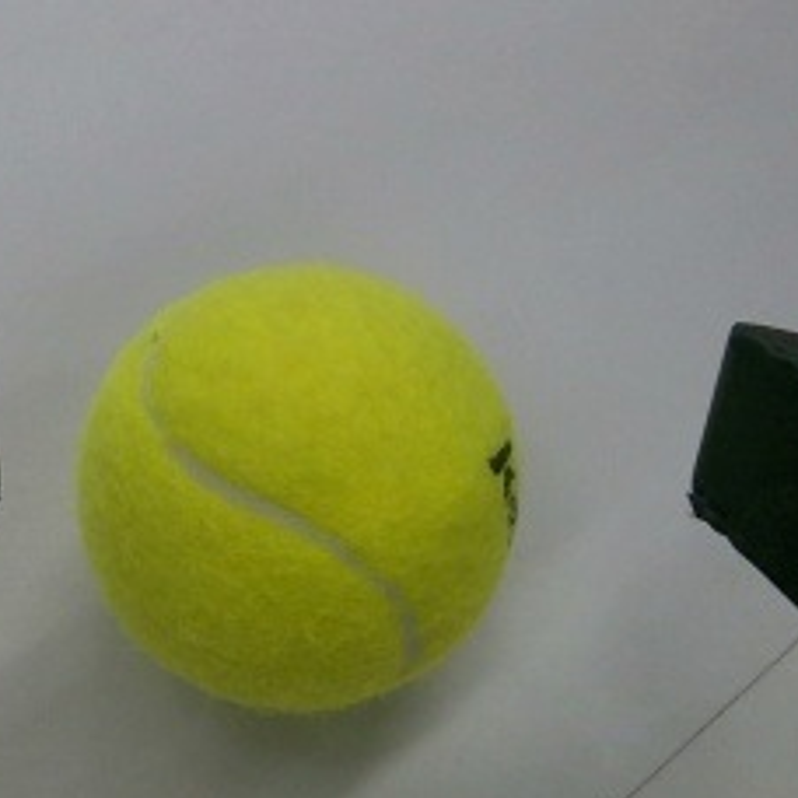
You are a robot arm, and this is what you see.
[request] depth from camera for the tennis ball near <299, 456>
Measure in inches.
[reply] 3.4 inches
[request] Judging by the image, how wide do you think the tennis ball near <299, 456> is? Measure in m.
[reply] 0.058 metres
